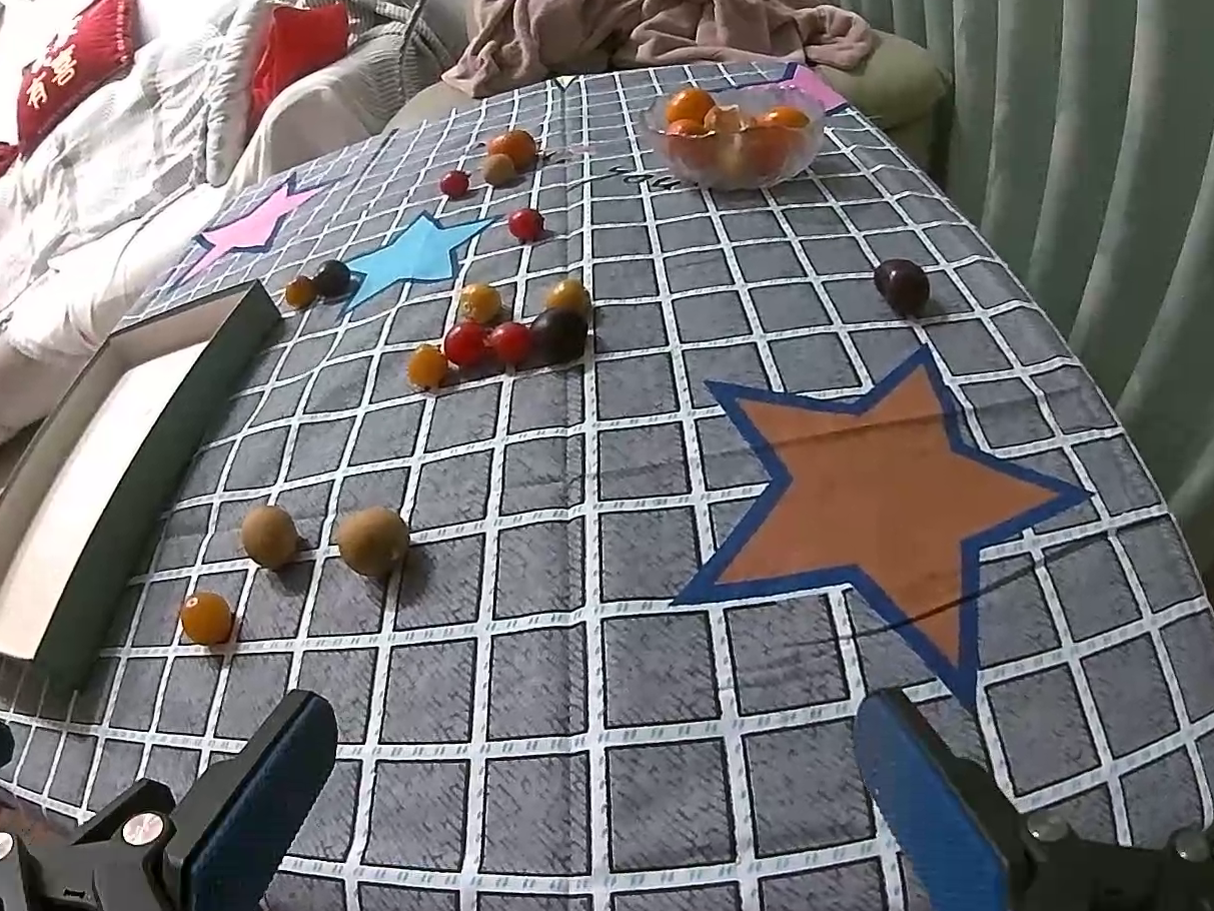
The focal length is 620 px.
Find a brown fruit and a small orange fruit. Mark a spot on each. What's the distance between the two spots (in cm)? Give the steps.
Brown fruit: pixel (370, 539), depth: about 21.5 cm
Small orange fruit: pixel (688, 105), depth: about 35.6 cm
Gap across the image: about 33.1 cm
Depth gap = 35.6 - 21.5 = 14.1 cm
Total distance = sqrt(gap across the image^2 + depth gap^2) = sqrt(33.1^2 + 14.1^2) = 36.0 cm
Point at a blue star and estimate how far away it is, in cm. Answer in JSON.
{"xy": [420, 254], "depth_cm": 38.4}
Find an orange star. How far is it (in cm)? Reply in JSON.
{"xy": [877, 499], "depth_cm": 20.4}
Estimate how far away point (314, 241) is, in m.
0.453
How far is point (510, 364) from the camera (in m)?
0.289
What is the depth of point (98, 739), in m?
0.207
